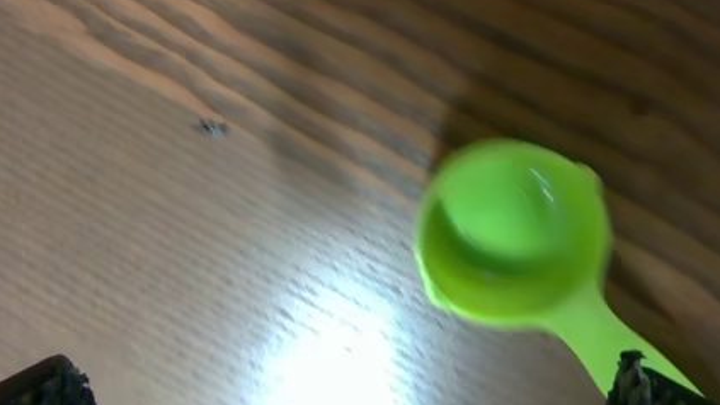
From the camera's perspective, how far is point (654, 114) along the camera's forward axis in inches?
5.72

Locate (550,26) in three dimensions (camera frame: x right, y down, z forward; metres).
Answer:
(0.050, -0.046, 0.145)

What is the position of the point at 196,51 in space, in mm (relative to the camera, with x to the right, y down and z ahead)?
(-47, -44, 159)

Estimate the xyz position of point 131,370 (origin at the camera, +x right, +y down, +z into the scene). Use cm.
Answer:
(-7.5, 5.5, 18.0)

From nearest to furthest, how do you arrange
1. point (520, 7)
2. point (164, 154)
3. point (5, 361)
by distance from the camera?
point (520, 7), point (164, 154), point (5, 361)

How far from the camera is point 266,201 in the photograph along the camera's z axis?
16.4cm

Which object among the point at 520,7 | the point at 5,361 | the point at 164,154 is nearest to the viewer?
the point at 520,7

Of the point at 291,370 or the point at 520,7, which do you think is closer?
the point at 520,7

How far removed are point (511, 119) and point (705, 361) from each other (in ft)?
0.286

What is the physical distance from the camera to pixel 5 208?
0.579 feet

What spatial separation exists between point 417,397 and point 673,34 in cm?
12.3

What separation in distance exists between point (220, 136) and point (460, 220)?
7.4 cm

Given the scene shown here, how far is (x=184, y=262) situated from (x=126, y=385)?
0.049m

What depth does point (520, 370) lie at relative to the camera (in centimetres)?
16.2

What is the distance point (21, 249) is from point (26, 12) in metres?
0.075

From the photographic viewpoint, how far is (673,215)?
149mm

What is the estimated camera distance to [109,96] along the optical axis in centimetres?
16.5

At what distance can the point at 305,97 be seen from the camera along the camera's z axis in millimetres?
157

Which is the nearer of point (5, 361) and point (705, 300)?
point (705, 300)

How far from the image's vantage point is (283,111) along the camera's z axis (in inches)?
6.24

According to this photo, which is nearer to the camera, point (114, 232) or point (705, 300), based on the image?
point (705, 300)

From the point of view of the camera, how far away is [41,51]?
166mm

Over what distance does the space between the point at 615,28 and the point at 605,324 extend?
0.248 feet
